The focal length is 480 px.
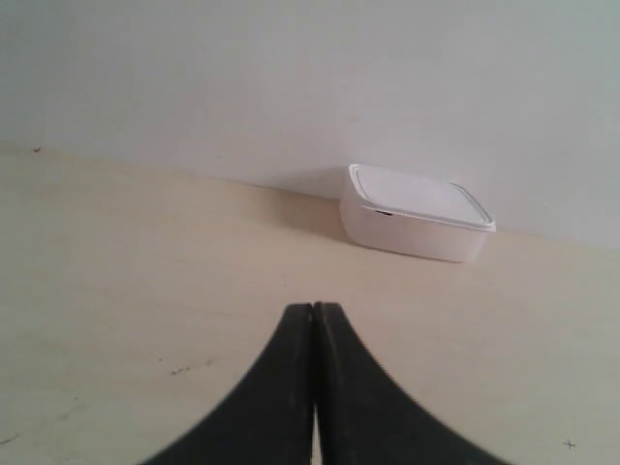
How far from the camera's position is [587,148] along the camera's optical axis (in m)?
0.68

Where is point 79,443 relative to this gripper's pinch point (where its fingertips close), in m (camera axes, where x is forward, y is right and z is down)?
(0.177, -0.142, 0.111)

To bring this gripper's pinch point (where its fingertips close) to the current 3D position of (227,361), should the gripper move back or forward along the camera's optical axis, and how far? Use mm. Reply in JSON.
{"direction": "forward", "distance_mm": 262}

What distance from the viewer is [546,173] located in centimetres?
70.0

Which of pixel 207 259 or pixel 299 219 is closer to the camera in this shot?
pixel 207 259

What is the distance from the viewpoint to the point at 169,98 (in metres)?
0.62

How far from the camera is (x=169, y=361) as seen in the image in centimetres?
36.9

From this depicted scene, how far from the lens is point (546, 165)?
69.2 centimetres

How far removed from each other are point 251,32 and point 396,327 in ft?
1.27

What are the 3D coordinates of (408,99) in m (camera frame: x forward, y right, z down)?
(0.636, 0.133, -0.149)

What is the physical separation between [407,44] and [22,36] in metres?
0.47

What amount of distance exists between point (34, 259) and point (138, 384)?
180mm

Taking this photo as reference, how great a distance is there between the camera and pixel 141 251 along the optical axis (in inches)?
19.23

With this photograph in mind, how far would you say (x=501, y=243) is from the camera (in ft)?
2.30

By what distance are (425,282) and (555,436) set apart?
0.20 m

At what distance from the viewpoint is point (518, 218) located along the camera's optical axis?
0.74m

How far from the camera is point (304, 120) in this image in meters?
0.65

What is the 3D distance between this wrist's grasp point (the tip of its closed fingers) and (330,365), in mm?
34

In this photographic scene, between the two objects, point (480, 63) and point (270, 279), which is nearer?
point (270, 279)

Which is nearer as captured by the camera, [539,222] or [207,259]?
[207,259]

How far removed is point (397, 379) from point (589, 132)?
1.578ft

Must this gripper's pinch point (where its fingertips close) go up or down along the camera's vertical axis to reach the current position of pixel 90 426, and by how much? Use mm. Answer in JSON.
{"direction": "down", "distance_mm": 106}

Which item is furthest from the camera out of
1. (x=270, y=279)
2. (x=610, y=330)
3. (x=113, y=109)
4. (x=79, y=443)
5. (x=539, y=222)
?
(x=539, y=222)

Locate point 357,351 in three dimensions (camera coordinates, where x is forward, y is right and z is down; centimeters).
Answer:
(9.1, 0.9, 2.7)

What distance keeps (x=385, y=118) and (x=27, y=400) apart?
1.660ft

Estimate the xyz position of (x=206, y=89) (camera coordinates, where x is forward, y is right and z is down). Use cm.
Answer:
(62.0, -13.1, -15.7)

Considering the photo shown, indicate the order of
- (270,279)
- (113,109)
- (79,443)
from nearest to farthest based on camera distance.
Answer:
(79,443), (270,279), (113,109)
